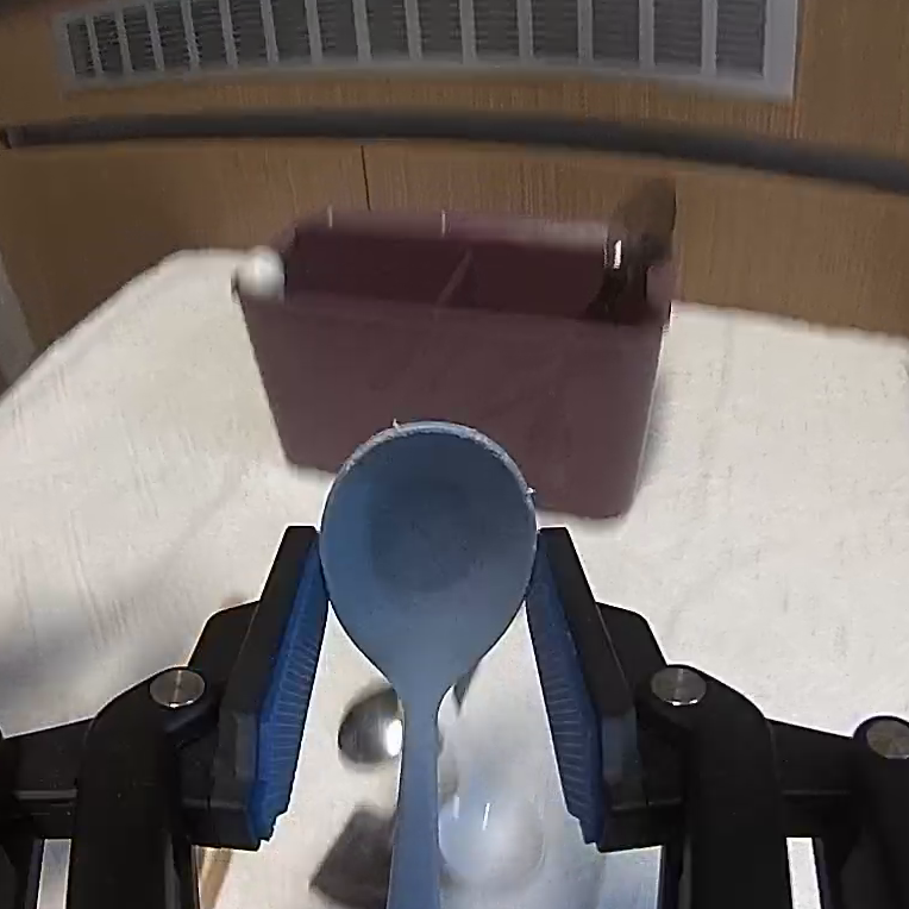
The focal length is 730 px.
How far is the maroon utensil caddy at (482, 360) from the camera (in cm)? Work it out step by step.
Real size ≈ 17.7 cm
Edge pixels: (250, 341), (656, 375)
Size in pixels = sqrt((656 - 250)^2 + (375 - 341)^2) = 407 px
Distance = focal length * real size / size in pixels = 730 * 17.7 / 407 = 31.7 cm
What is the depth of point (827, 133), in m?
0.378
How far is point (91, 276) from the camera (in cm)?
71.2
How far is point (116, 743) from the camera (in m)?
0.064
